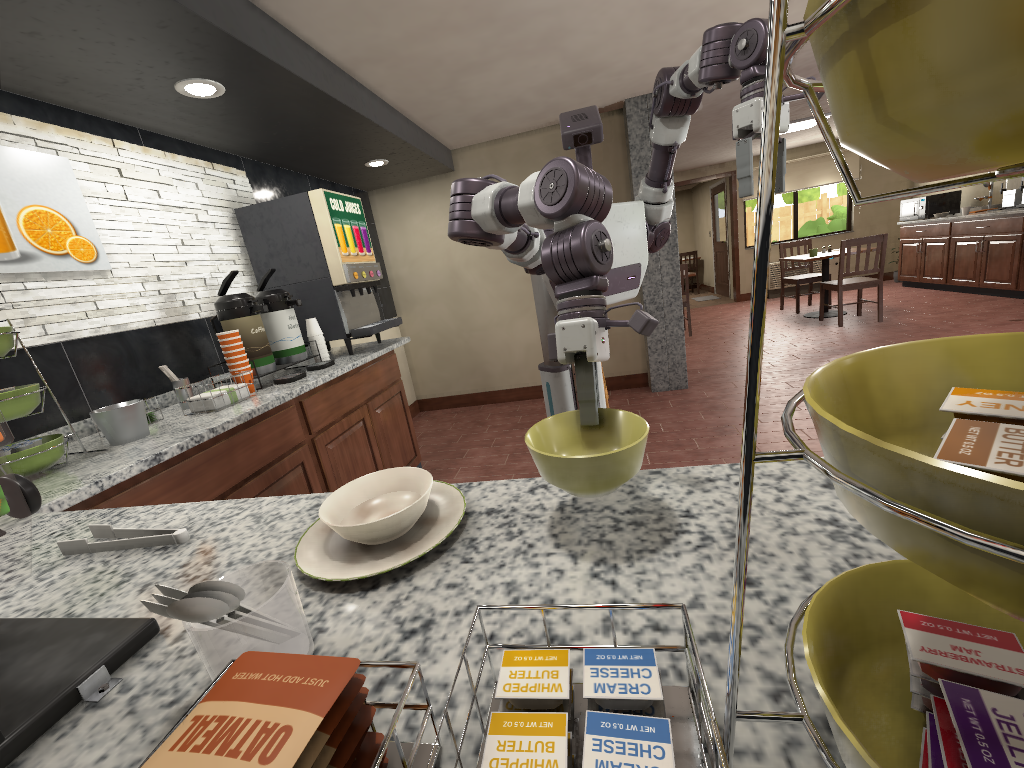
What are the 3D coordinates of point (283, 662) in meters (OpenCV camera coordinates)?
(-0.148, 0.180, 0.279)

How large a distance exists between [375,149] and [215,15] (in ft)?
4.814

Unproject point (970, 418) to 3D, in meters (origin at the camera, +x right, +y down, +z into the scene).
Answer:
(0.217, 0.016, 0.205)

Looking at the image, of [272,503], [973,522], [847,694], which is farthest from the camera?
[272,503]

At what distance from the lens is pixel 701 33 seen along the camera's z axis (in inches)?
92.11

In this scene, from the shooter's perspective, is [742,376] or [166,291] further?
[742,376]

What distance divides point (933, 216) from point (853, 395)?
782.8 centimetres

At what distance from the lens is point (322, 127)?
2262mm

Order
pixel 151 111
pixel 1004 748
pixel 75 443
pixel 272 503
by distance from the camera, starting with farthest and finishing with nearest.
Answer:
pixel 151 111, pixel 75 443, pixel 272 503, pixel 1004 748

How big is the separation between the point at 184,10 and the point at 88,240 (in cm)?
93.5

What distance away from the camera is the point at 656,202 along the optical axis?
1.175 m

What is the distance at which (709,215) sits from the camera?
874.1 cm

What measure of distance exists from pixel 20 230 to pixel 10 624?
63.79 inches

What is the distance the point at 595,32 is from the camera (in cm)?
212.8

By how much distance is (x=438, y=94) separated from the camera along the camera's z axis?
8.254 ft

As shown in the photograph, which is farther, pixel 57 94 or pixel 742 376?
pixel 742 376

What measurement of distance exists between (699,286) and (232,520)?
432.84 inches

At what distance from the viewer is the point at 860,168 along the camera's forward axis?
6.676m

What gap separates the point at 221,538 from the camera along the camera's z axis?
0.665m

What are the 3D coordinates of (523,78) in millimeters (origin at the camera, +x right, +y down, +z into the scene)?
(67, -1768, 2505)

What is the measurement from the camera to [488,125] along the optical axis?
10.506 feet

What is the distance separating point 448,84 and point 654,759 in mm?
2901

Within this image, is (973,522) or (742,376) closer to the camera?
(973,522)
